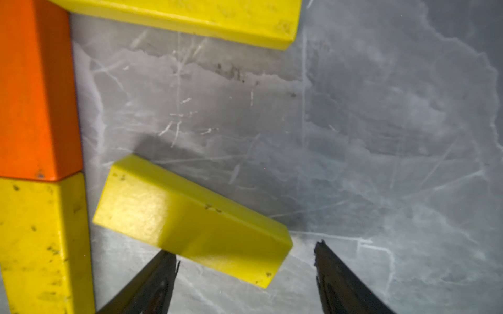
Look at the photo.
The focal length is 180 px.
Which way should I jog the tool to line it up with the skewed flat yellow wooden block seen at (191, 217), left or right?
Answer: Left.
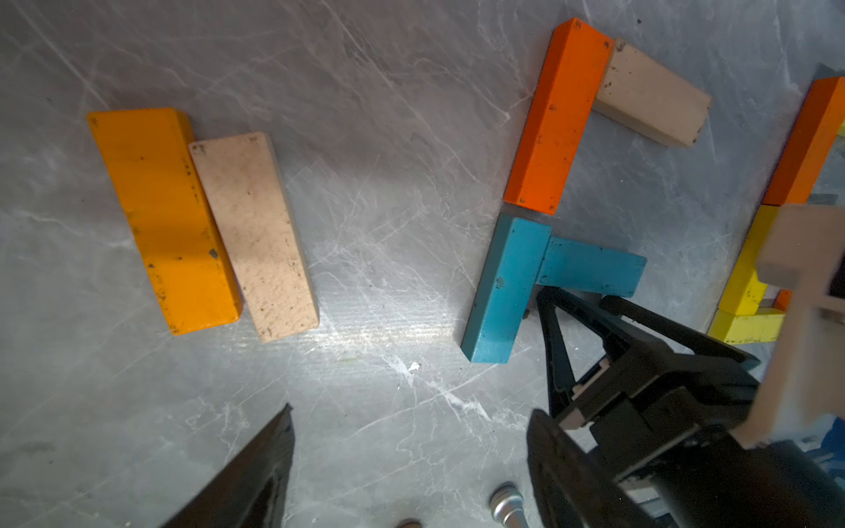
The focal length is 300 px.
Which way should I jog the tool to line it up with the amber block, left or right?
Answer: Left.
